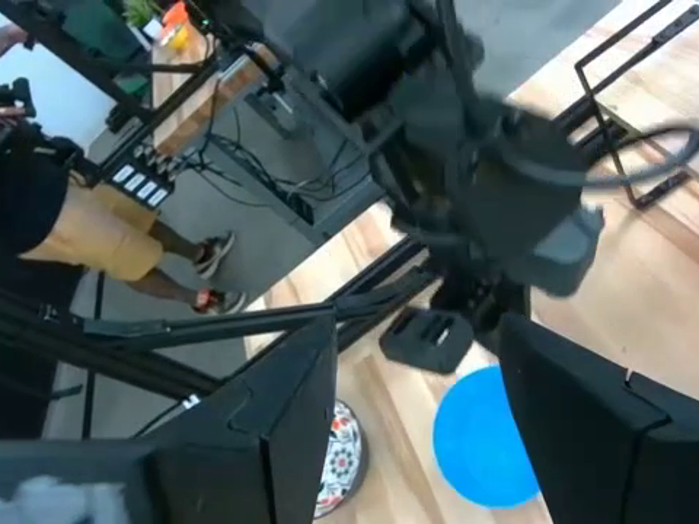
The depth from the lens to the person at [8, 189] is 1.5 meters.
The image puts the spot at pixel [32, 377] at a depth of 2.9 meters.
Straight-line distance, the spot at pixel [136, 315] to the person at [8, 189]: 1.4 meters.
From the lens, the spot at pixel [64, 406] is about 2.8 meters away.
